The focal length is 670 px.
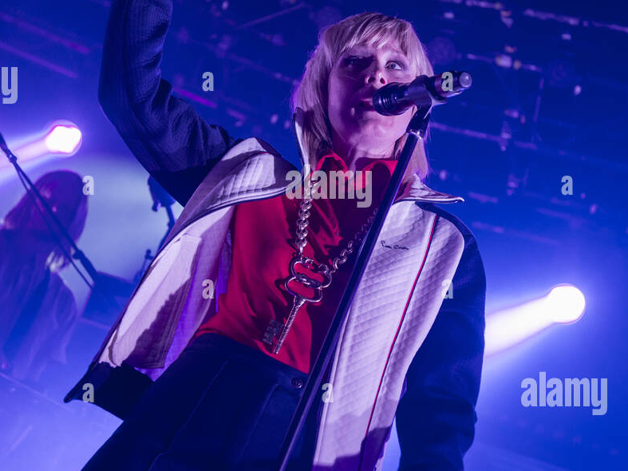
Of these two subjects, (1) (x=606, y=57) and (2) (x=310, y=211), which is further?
(1) (x=606, y=57)

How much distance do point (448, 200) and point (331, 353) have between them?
83 centimetres

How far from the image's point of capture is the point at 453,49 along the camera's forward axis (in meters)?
4.81

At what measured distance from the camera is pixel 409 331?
5.83 feet

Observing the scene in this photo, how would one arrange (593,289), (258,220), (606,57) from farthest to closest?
(593,289) > (606,57) > (258,220)

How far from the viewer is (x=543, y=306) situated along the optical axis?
18.7ft

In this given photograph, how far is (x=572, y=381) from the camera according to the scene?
19.3 feet

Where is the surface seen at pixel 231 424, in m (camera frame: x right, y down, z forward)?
(-0.18, 0.42, 1.51)

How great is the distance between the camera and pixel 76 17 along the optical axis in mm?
5060

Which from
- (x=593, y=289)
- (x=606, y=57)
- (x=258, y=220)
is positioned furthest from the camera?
(x=593, y=289)

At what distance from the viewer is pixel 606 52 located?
15.7ft

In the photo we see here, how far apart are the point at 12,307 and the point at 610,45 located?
4516 millimetres

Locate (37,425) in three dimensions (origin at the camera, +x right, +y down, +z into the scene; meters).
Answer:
(-1.67, 1.14, 4.10)

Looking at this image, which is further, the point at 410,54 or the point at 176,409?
the point at 410,54

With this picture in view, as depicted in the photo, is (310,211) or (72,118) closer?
(310,211)

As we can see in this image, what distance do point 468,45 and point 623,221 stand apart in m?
2.03

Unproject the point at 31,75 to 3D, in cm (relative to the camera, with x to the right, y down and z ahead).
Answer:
(-217, -123, 518)

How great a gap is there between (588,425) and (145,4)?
18.4 ft

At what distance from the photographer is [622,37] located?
4685 mm

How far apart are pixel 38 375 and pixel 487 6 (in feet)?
13.0

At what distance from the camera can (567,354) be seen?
575cm

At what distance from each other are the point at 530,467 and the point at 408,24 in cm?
461

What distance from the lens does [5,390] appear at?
4.07m
